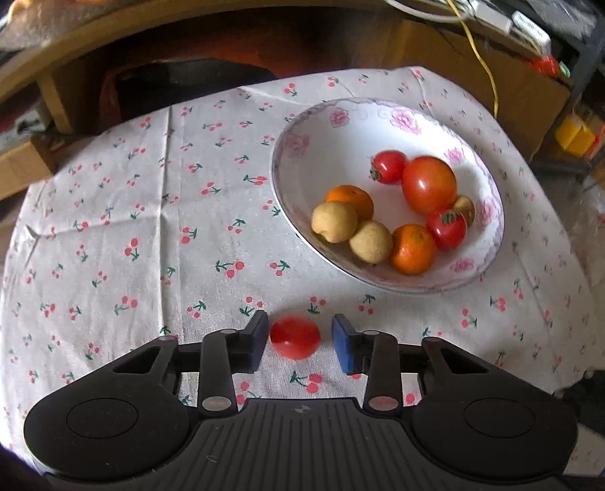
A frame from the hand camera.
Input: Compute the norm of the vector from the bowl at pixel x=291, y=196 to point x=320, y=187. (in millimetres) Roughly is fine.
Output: 33
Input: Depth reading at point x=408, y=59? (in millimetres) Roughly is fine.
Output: 271
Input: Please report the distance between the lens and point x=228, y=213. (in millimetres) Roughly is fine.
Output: 203
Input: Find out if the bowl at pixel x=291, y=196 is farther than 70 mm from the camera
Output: Yes
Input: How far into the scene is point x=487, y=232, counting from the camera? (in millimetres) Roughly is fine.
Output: 180
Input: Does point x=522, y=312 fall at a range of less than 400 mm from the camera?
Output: Yes
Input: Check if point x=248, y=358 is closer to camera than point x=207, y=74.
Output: Yes
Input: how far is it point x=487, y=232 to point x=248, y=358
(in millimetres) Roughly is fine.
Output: 187
